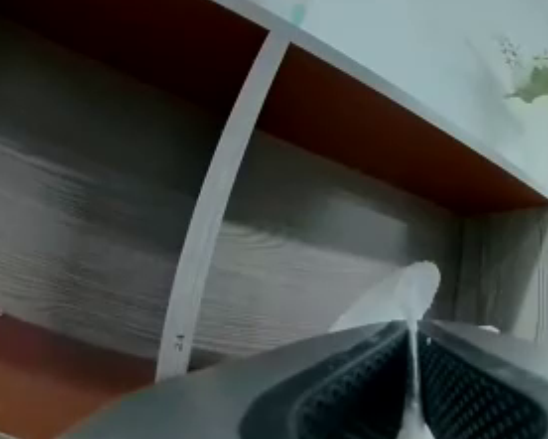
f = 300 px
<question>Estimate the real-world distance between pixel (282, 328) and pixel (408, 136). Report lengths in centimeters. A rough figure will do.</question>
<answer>19 cm</answer>
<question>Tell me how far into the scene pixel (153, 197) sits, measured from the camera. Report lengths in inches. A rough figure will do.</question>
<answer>10 in</answer>
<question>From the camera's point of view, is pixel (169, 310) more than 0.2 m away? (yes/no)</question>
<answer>no</answer>
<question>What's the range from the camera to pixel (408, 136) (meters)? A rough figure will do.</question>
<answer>0.19 m</answer>
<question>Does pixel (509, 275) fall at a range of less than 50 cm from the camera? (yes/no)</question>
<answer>yes</answer>
